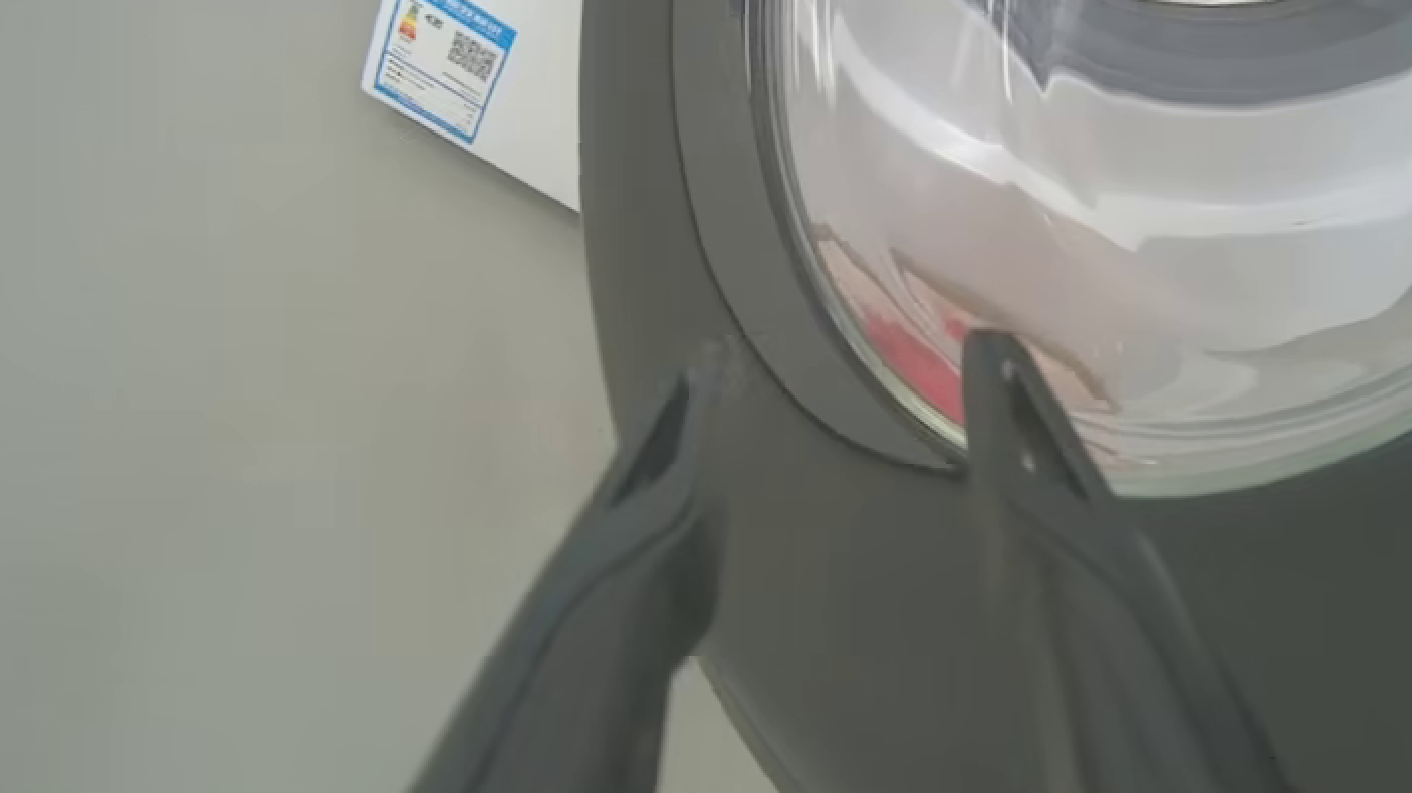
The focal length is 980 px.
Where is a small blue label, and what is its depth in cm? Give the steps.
Pixel: (442, 51)
Edges: (386, 33), (500, 82)
Size in the image = sqrt((500 - 386)^2 + (82 - 33)^2) = 124 px
Actual size: about 8.2 cm
Distance from the camera = focal length * actual size / size in the image = 980 * 8.2 / 124 = 64.8 cm
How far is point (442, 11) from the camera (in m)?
0.608
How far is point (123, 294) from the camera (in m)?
0.546
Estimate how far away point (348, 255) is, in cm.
62.6
